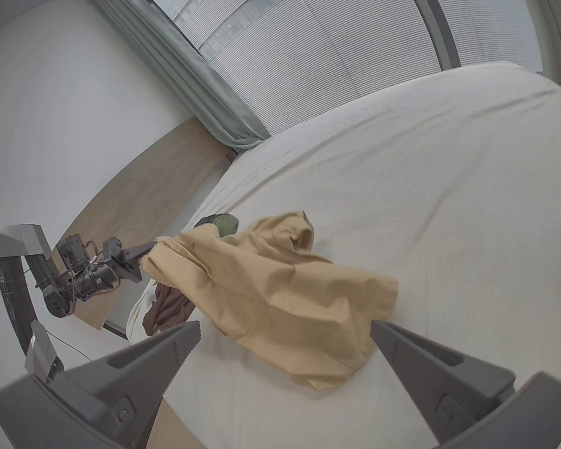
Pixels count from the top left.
1. Point (435, 275) is how far from the camera (centimeters)?
18.9 cm
2. Who is nearer to the camera, point (253, 250) or point (140, 138)?
point (253, 250)
3. Say whether point (392, 246) is located less than 14 cm from the camera that shot this.
no
4. Find the depth of point (299, 282). I need it in centimeters.
19.8 cm
5. Compute the norm of the vector from point (140, 138) to point (299, 282). I need it in centimeters.
128.3 cm
6. Find the depth of point (236, 273). I need it in centimeters.
22.8 cm
7. Give me the depth of point (146, 197). I need it in centimeters.
89.8 cm
